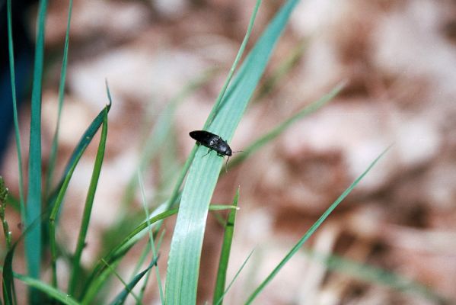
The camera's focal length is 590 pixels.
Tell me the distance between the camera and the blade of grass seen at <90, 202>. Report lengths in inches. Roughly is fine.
5 inches
